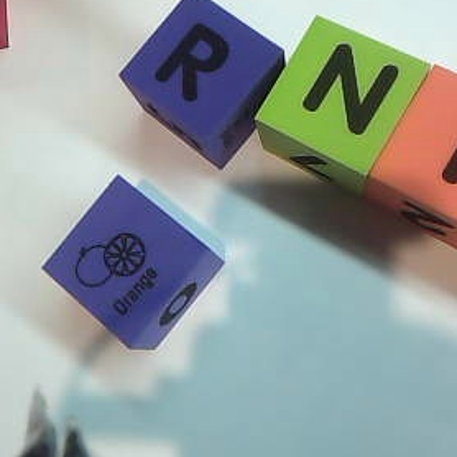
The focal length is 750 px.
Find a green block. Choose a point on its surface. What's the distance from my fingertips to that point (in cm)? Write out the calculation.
Where the fingertips would meet: pixel (58, 448), depth ~ 9.6 cm
Green block: pixel (332, 110), depth ~ 30.5 cm
Ahead = object depth - fingertip depth = 30.5 - 9.6 = 20.9 cm
Right of the fingertips ~ 9.3 cm
Down from the fingertips ~ -5.6 cm
Straight-line distance = sqrt(ahead**2 + right**2 + down**2) = sqrt(20.9**2 + 9.3**2 + (-5.6)**2) = 23.6 cm
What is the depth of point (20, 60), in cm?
40.6
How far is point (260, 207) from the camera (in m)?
0.356
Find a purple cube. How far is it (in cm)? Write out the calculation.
Location: (204, 73)
Edges: (168, 125), (247, 27)
Apparent size = sqrt((247 - 168)**2 + (125 - 27)**2) = 126 px
Physical size ~ 5.4 cm
Depth = focal length * physical size / apparent size = 750 * 5.4 / 126 = 32.1 cm
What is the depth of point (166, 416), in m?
0.344
